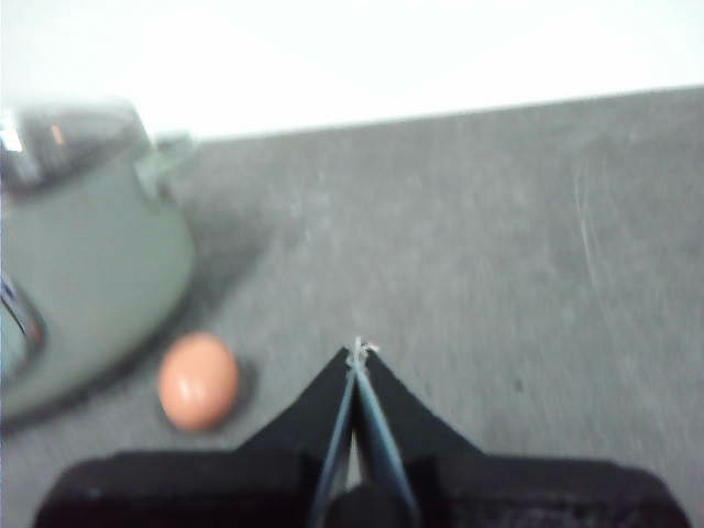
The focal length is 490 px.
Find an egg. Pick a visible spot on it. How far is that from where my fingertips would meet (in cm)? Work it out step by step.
Where the fingertips would meet: at (360, 358), depth ≈ 13.4 cm
Egg: at (199, 376), depth ≈ 28.3 cm
Forward = object depth - fingertip depth = 28.3 - 13.4 = 14.9 cm
Right of the fingertips ≈ -9.2 cm
Down from the fingertips ≈ 3.9 cm
Straight-line distance = √(forward² + right² + down²) = √(14.9² + (-9.2)² + 3.9²) = 17.9 cm
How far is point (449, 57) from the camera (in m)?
0.68
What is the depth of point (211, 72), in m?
0.72
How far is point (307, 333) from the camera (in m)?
0.35
